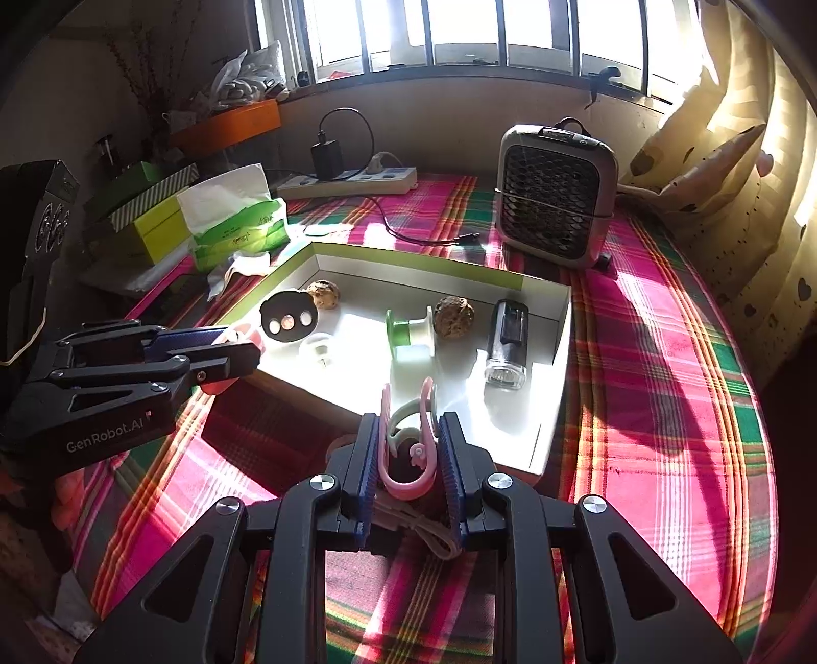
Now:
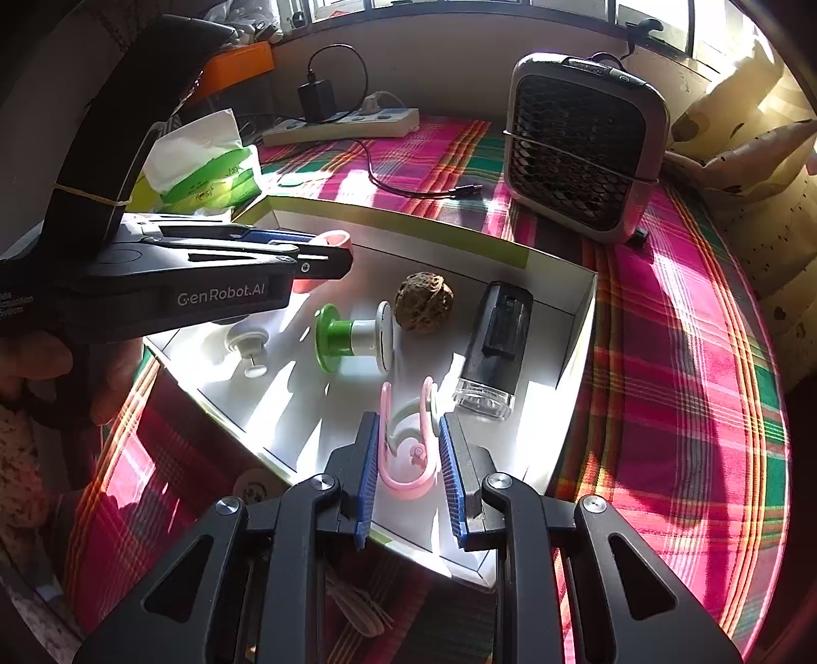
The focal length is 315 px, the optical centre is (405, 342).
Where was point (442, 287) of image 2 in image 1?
[466, 305]
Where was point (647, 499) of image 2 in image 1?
[634, 435]
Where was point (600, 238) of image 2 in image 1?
[572, 265]
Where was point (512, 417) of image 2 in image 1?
[525, 385]
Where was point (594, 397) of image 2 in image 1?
[580, 371]
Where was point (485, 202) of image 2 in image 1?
[483, 246]
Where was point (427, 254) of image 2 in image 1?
[446, 285]
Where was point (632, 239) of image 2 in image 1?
[598, 263]
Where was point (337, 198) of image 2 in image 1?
[366, 245]
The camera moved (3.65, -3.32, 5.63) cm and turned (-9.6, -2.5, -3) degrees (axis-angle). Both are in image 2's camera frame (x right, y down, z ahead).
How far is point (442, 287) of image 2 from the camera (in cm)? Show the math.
Same point in image 1: (466, 305)
Lens distortion: small
With the camera's turn undone = (466, 305) rotated by (9.6, 2.5, 3) degrees = (486, 253)
Disparity in x = 486 - 442 = 44 px
Pixels from centre = 486 - 405 = 81 px
Depth = (focal length × move right - pixels from centre × move ahead) / disparity = (315 × 3.65 - 81 × 5.63) / 44 = (1149.75 - 456.03) / 44 = 693.72 / 44 = 15.8 cm
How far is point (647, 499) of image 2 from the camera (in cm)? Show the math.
Same point in image 1: (634, 435)
Lens distortion: too large to triangulate
Depth by eye ≈ 10.2 cm
